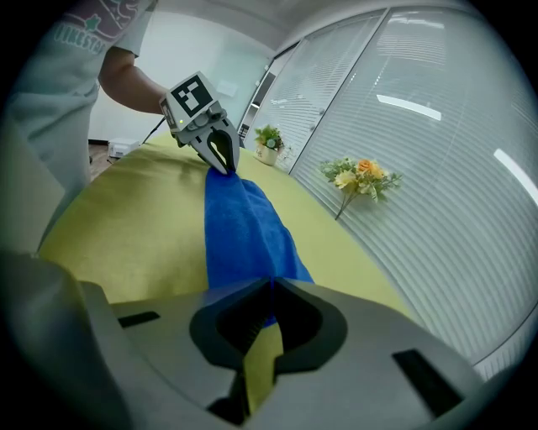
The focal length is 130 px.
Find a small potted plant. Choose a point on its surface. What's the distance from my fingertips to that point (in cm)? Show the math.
Where the fingertips would meet: pixel (263, 274), depth ≈ 10.7 cm
Small potted plant: pixel (267, 139), depth ≈ 55.3 cm
Forward = object depth - fingertip depth = 55.3 - 10.7 = 44.6 cm
Right of the fingertips ≈ -0.9 cm
Down from the fingertips ≈ -41.2 cm
Straight-line distance = √(forward² + right² + down²) = √(44.6² + (-0.9)² + (-41.2)²) = 60.7 cm
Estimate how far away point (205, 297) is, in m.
0.06
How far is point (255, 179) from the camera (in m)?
0.36
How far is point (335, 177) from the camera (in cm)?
39.5
